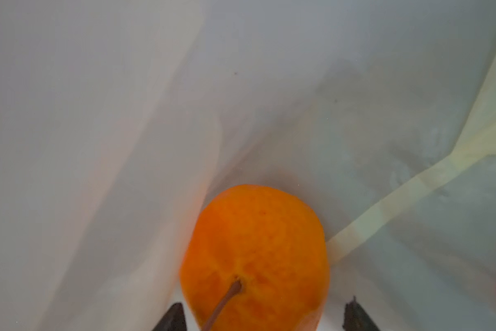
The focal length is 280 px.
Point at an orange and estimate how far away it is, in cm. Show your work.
Location: (254, 270)
Opposite edges: (187, 249), (325, 300)
Size in pixels = sqrt((325 - 187)**2 + (300 - 249)**2) = 147 px
Real size ~ 5.8 cm
Depth = focal length * real size / size in pixels = 280 * 5.8 / 147 = 11.0 cm
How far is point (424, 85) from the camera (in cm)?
11.1
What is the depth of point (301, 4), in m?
0.131
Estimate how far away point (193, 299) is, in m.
0.109
